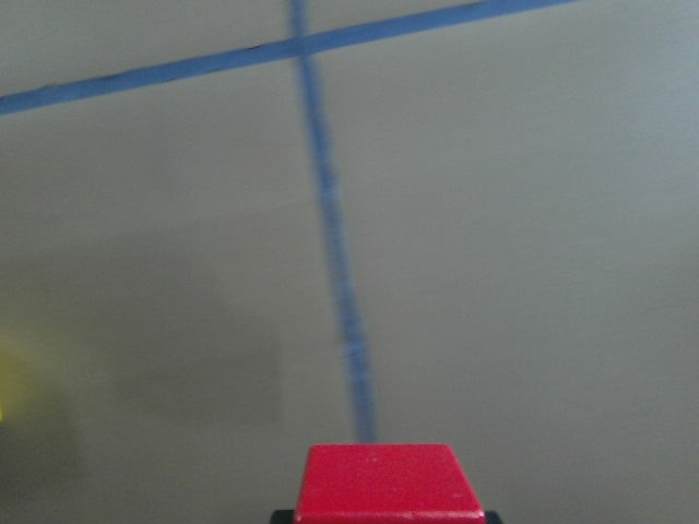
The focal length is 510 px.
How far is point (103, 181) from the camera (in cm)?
26.2
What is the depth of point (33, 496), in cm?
25.9
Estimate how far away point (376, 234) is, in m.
0.270
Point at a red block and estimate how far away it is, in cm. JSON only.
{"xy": [363, 483], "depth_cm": 14.1}
